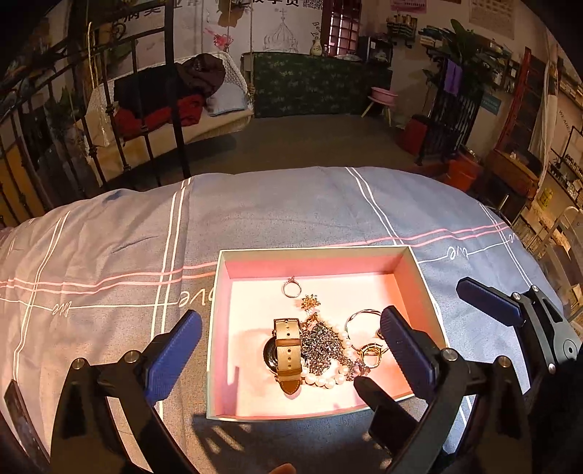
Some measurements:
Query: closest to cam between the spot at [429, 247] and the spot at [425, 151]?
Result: the spot at [429, 247]
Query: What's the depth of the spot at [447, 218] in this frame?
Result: 0.33 m
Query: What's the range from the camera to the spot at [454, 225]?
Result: 0.32 m
